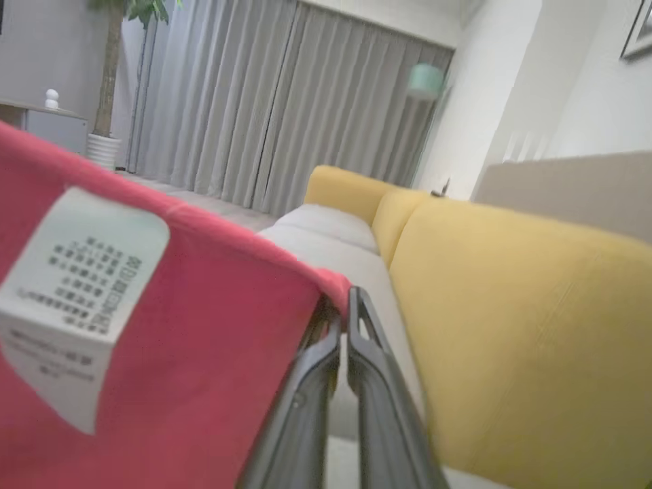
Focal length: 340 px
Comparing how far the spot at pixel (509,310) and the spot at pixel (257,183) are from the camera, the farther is the spot at pixel (257,183).
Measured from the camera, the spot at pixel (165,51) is 3.44 m away.
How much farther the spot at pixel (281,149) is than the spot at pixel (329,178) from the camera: 0.78 m.
